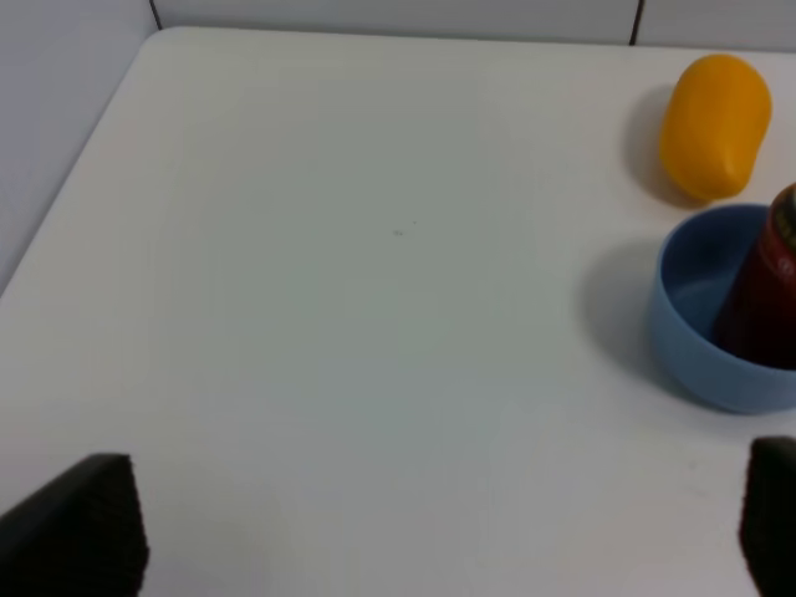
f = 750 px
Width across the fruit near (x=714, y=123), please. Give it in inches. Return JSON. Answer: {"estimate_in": 2.5}
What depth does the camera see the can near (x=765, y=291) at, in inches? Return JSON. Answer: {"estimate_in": 14.4}
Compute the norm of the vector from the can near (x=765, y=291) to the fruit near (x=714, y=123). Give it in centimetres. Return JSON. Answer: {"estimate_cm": 15.3}
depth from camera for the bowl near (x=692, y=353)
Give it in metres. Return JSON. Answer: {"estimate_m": 0.385}
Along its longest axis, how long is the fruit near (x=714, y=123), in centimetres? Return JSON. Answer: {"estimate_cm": 10.1}
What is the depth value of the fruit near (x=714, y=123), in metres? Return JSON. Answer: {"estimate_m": 0.475}
